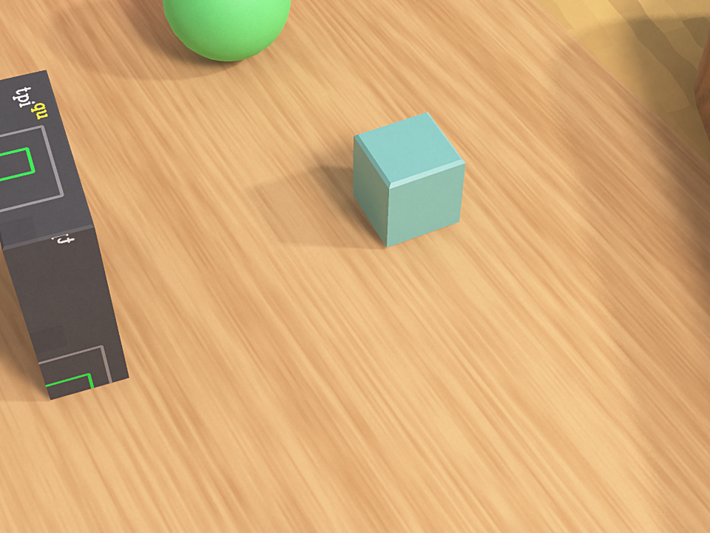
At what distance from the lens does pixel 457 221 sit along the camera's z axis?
0.499m

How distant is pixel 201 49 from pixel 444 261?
14.7 cm

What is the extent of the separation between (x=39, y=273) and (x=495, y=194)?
199 millimetres

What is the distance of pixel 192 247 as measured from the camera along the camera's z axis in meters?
0.492

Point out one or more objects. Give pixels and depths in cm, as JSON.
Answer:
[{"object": "block", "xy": [407, 178], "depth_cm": 46.7}]

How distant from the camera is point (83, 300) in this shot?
41.1cm

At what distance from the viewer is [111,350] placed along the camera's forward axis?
435mm

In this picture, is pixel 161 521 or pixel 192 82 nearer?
pixel 161 521

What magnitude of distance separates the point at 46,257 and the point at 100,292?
0.027 meters

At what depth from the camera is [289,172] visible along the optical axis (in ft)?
1.704

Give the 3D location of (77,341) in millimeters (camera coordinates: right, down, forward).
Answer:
(-95, 26, 426)

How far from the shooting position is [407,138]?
481 mm

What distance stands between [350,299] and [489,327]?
54 millimetres

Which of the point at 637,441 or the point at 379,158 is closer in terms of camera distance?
the point at 637,441

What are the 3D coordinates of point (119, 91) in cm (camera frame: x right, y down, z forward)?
(-10.4, -7.8, 55.1)

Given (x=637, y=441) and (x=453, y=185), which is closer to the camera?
(x=637, y=441)

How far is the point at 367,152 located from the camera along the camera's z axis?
1.564ft

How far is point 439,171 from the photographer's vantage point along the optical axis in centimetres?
47.1
